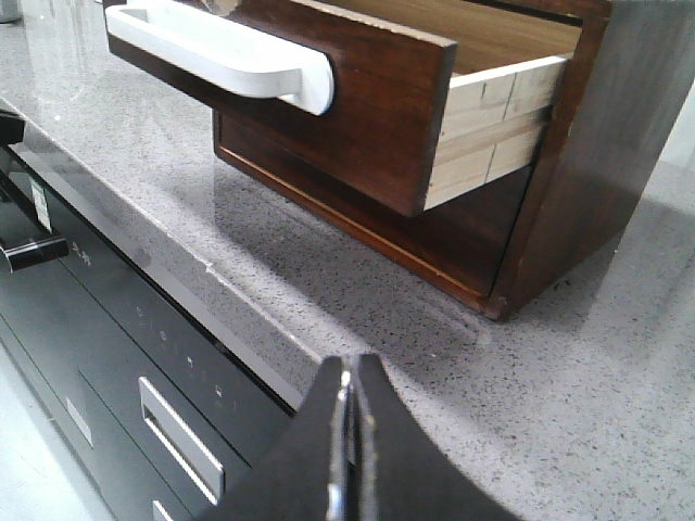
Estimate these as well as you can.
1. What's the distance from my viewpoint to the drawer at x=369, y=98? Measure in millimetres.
245 millimetres
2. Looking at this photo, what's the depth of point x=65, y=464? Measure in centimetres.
123.7 centimetres
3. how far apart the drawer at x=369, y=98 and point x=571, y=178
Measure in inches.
6.4 inches
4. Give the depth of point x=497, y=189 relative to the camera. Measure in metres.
0.336 metres
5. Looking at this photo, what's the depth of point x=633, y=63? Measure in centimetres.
32.8 centimetres
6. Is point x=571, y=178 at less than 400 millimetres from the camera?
yes
